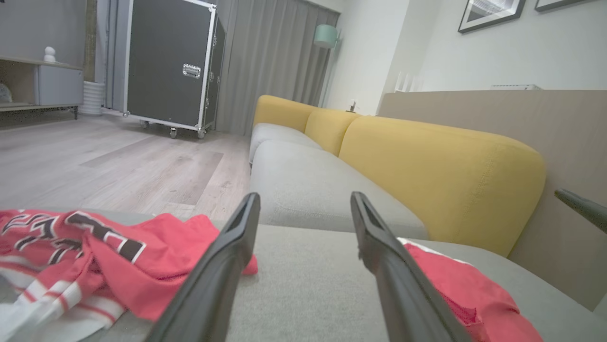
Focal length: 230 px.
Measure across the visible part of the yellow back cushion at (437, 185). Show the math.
True size ≈ 40.4 cm
Endpoints: (428, 230), (450, 127)
Size in pixels = √((450 - 428)² + (230 - 127)²) = 105 px
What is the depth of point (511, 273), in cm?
49.3
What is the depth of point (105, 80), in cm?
285.2
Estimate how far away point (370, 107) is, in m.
2.04
